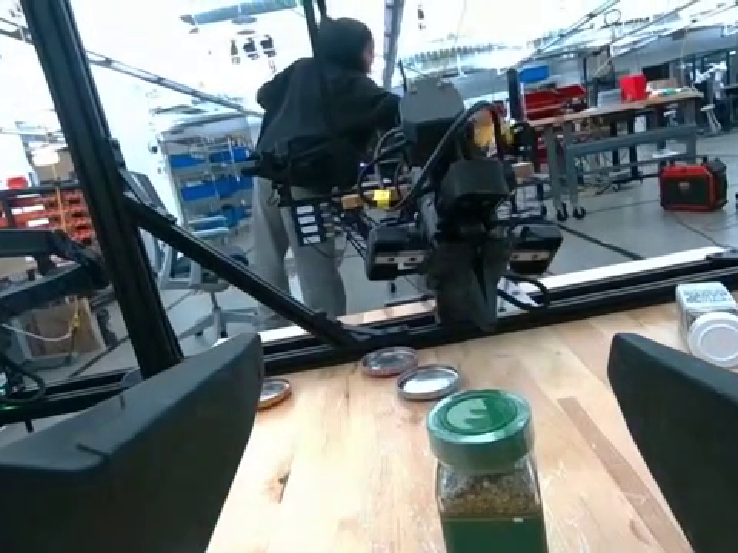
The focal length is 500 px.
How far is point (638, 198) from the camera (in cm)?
476.6
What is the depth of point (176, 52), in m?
4.303
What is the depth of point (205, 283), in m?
2.896
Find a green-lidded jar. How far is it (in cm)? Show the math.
Position in the image: (480, 430)
Edges: (437, 480), (533, 468)
Size in pixels = √((533 - 437)² + (480 - 468)²) = 97 px
True size ≈ 3.9 cm
Depth = focal length · true size / size in pixels = 500 · 3.9 / 97 = 20.1 cm
